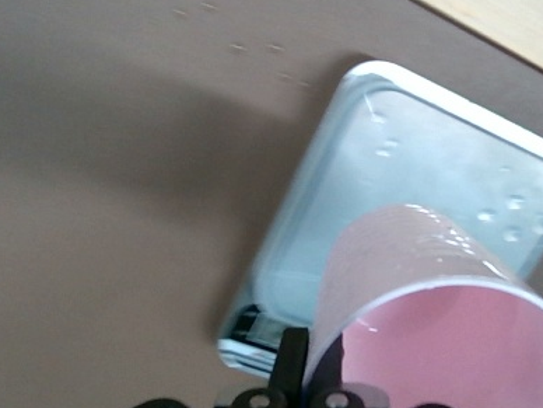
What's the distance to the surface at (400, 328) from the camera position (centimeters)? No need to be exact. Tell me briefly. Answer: The distance between the lens and the surface at (400, 328) is 23 cm.
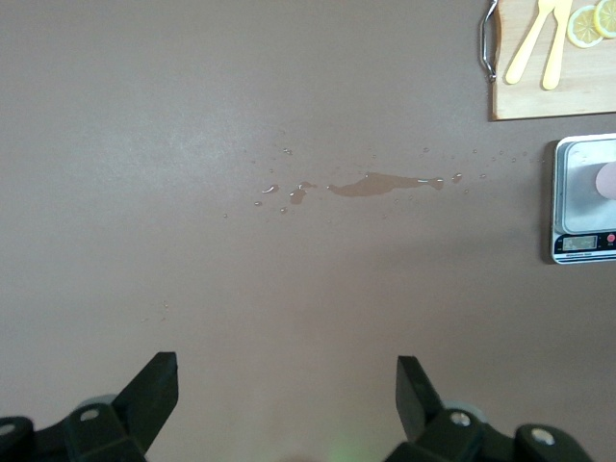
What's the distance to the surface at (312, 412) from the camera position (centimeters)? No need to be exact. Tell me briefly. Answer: The distance between the lens and the surface at (312, 412) is 68 cm.
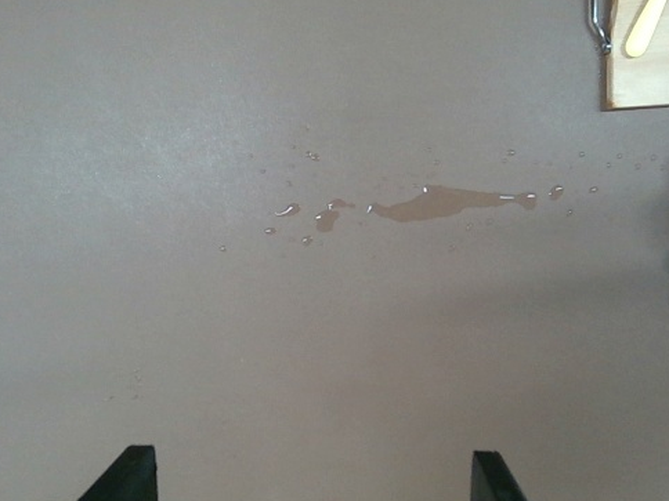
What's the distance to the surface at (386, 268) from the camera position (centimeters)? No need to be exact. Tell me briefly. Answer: The distance between the lens and the surface at (386, 268) is 61 cm.
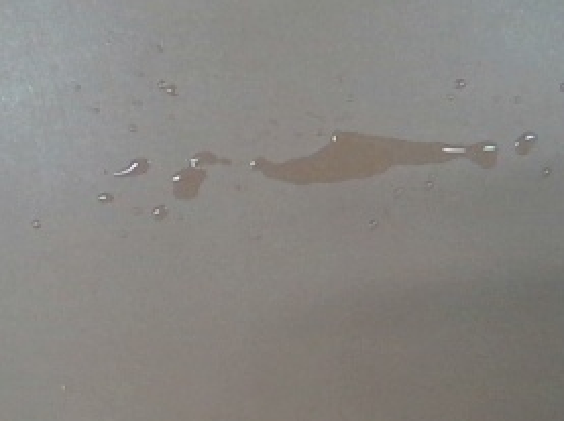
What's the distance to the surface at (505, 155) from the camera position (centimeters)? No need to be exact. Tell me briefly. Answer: The distance between the lens and the surface at (505, 155) is 62 cm.
